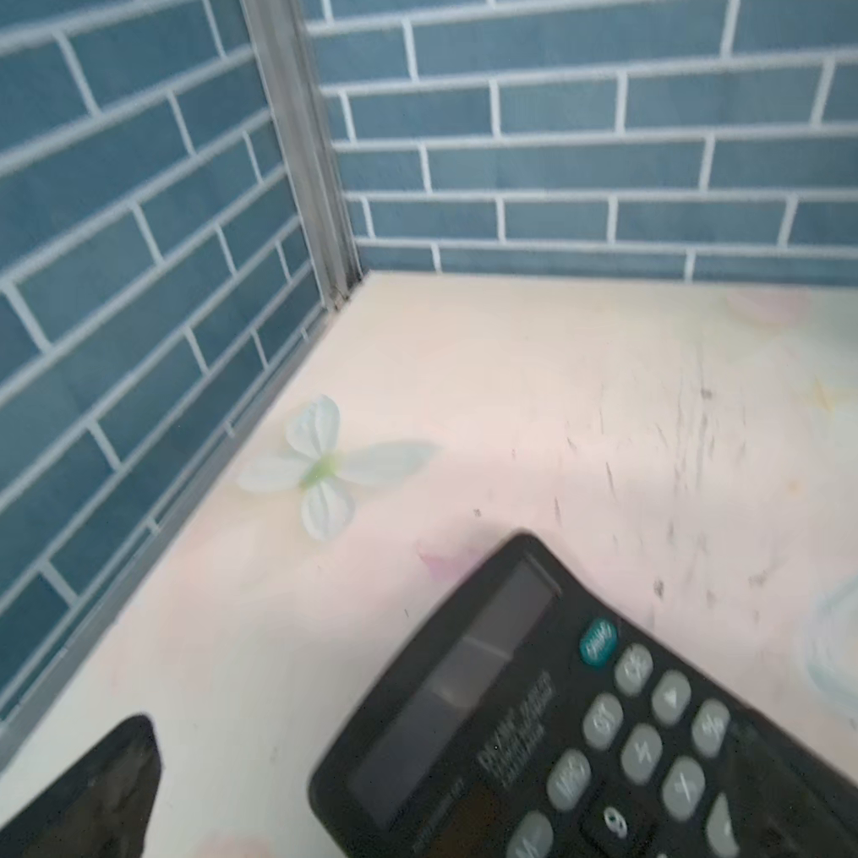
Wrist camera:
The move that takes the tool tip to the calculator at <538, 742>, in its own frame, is 3.6 cm to the right, 9.1 cm down and 6.2 cm forward.
